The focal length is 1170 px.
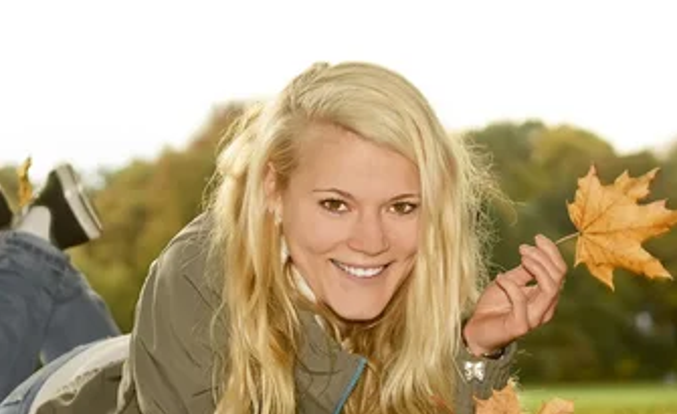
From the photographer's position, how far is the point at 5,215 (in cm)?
472

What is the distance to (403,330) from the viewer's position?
3219 millimetres

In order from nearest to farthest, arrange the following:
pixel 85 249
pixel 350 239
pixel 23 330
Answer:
pixel 350 239 < pixel 23 330 < pixel 85 249

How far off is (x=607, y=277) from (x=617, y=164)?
43.7 metres

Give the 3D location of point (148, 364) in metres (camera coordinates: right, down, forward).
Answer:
(-0.47, 0.39, 2.92)

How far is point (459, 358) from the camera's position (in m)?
3.20

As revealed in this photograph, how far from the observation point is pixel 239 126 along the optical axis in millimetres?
3369

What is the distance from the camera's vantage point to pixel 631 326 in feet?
140

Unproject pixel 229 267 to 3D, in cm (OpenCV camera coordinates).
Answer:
(-28, 15, 298)

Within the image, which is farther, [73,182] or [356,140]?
[73,182]

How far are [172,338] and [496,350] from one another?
0.92 metres

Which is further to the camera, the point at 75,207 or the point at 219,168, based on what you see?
the point at 75,207

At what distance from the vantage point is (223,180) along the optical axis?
3245mm

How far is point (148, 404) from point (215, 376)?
178 mm

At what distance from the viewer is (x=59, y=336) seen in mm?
4560

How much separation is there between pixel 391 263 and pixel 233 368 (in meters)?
0.49

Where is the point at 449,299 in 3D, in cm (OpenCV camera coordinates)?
(30, 25, 313)

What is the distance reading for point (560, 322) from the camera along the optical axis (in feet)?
132

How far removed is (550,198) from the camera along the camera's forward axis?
41.9 metres

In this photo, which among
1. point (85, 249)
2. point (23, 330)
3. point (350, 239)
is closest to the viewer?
point (350, 239)

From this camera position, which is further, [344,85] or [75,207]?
[75,207]

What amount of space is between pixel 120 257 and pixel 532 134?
17.2 meters

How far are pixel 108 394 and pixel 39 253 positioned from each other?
1.34 meters
